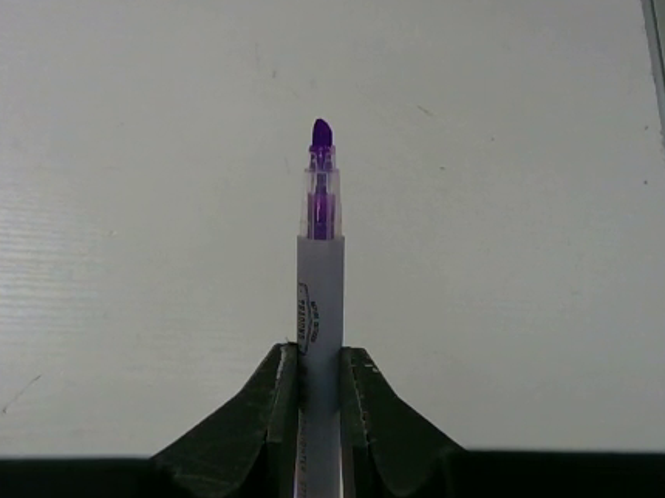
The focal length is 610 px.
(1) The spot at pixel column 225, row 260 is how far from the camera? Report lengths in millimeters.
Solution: 300 mm
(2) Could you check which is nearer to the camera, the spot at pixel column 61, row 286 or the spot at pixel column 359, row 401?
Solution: the spot at pixel column 359, row 401
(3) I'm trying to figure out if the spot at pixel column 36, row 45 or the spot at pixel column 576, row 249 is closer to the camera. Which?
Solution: the spot at pixel column 36, row 45
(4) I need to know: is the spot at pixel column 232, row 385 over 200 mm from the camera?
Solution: yep
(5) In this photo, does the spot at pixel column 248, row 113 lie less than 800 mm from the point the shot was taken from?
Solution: yep
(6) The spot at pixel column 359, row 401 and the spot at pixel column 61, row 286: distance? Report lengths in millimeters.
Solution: 213 mm
